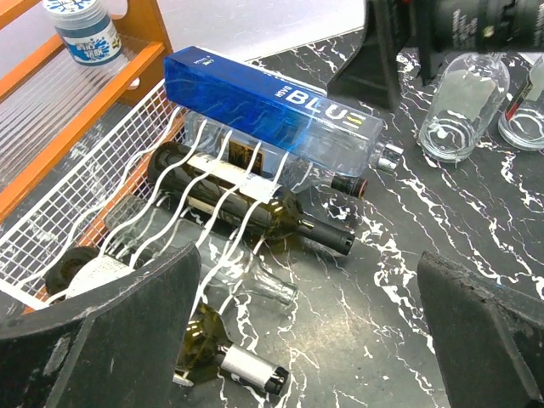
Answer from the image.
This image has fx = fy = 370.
> Along the gripper's pointing direction, how far is the fingertip plane from the wine bottle located at (242, 267), in inches?
Approximately 5.7 inches
> Along the gripper's pointing direction, how far is the fingertip plane from the white label located at (257, 187), in inches?
Approximately 9.4 inches
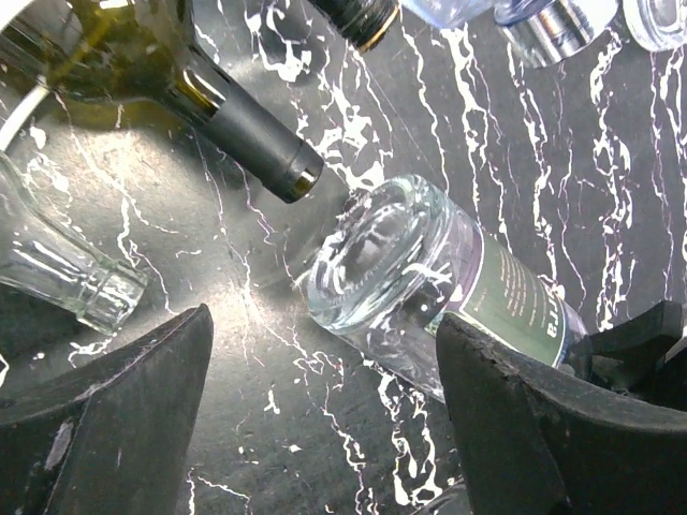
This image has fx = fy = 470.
> Along the gripper's pointing direction, how far is the fingertip plane from the wine bottle located at (110, 50), in inches?
Approximately 3.4 inches
> Along the gripper's pointing direction, how far is the fingertip plane from the dark bottle located at (356, 21), in inches?
Approximately 5.7 inches
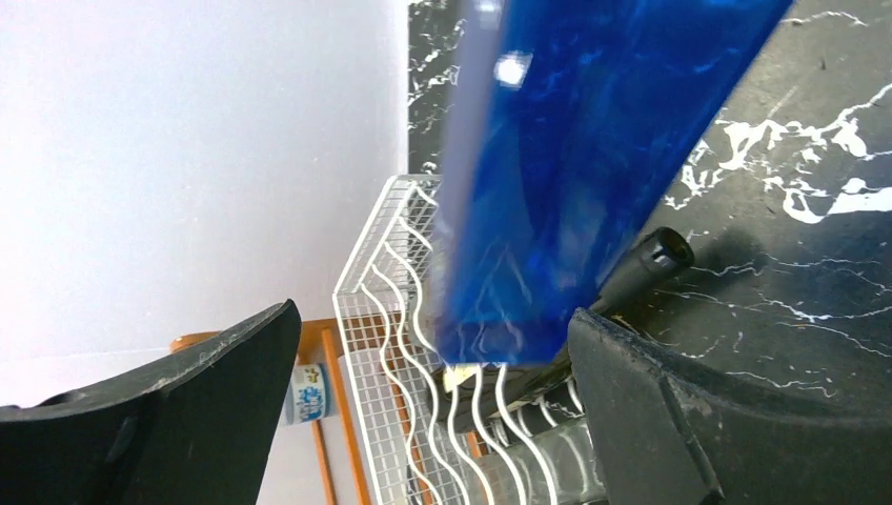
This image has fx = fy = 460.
> Along the gripper's pointing direction, how far is the fingertip plane from the blue bottle located at (599, 79), in inches?
Approximately 0.3 inches
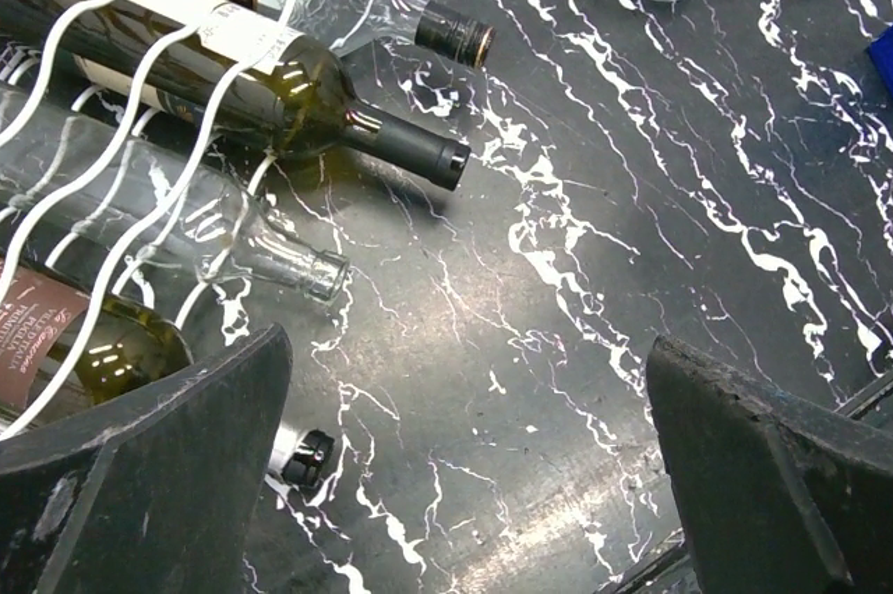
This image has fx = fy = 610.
> Along the gripper's pointing direction, how far is the fingertip plane from the wine bottle located at (359, 7), in inches?
Approximately 11.0 inches
